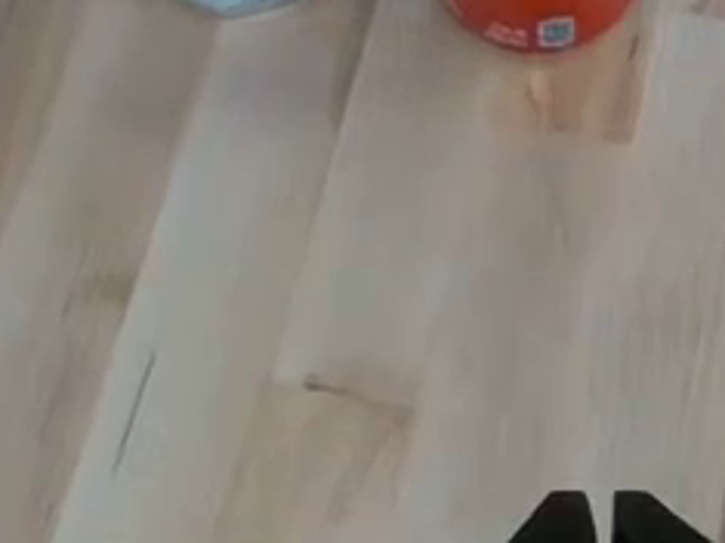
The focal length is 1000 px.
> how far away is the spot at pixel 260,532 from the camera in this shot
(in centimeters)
About 27.5cm.
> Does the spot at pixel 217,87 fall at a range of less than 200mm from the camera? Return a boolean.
false
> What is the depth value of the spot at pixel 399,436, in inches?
About 10.9in from the camera.
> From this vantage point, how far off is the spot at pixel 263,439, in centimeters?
It's 28.4cm away.
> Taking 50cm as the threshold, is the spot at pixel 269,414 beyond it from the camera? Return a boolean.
false
